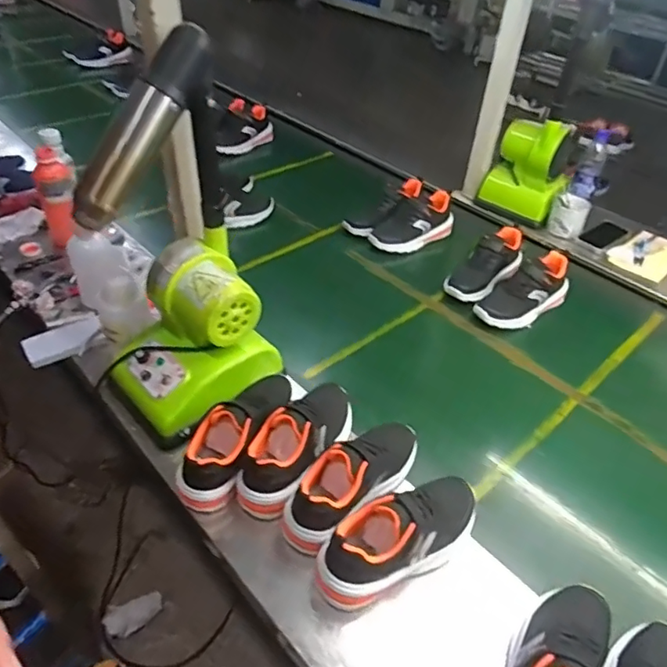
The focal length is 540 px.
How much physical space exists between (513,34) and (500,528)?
1.08 m

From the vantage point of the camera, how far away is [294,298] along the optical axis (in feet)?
4.80

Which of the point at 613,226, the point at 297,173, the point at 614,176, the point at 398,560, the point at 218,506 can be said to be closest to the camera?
the point at 398,560

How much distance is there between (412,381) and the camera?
5.049 feet

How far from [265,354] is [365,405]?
2.384 feet

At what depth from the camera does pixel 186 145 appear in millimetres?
789

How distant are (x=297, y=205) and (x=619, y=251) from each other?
36.92 inches

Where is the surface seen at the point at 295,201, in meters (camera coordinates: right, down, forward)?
(-0.121, -0.420, 1.733)

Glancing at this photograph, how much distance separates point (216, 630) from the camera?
1.33 metres

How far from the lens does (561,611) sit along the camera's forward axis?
63.2 centimetres

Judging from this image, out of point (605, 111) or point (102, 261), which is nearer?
point (102, 261)

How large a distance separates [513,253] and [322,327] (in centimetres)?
55.7

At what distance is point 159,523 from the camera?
4.840ft

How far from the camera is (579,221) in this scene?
1.36 meters

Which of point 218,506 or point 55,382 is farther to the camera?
point 55,382

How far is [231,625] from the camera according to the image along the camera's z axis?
1335 millimetres

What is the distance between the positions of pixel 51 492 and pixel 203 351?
1.08 meters

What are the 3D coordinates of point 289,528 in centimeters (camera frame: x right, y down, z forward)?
(-5.7, 25.1, 70.0)

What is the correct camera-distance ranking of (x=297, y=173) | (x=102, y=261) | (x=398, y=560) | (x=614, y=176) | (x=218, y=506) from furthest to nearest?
1. (x=614, y=176)
2. (x=297, y=173)
3. (x=102, y=261)
4. (x=218, y=506)
5. (x=398, y=560)

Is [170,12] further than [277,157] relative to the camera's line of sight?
No

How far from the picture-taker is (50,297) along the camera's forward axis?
1063mm

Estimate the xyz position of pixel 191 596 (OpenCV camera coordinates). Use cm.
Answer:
(-35.8, 66.1, 137.1)

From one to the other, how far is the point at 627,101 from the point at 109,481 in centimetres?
252.7
